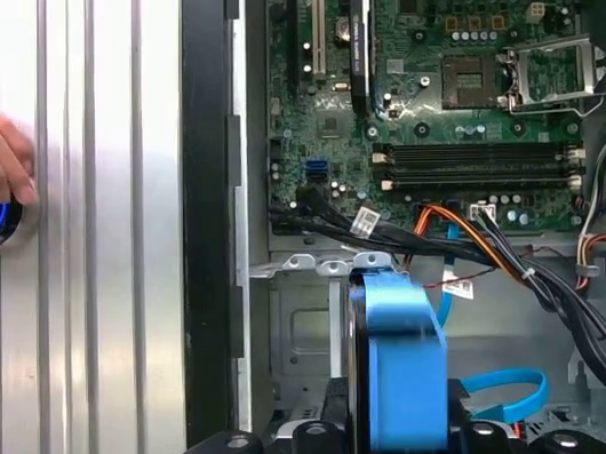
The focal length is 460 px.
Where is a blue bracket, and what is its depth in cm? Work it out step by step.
Pixel: (407, 345)
Edge pixels: (370, 362), (446, 358)
Size in pixels = sqrt((446 - 370)^2 + (362 - 358)^2) = 76 px
Real size ≈ 1.9 cm
Distance from the camera = focal length * real size / size in pixels = 460 * 1.9 / 76 = 11.5 cm
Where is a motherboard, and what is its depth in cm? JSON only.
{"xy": [395, 39], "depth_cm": 35.8}
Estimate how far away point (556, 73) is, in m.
0.35
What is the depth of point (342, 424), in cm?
12.1
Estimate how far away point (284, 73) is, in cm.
35.6
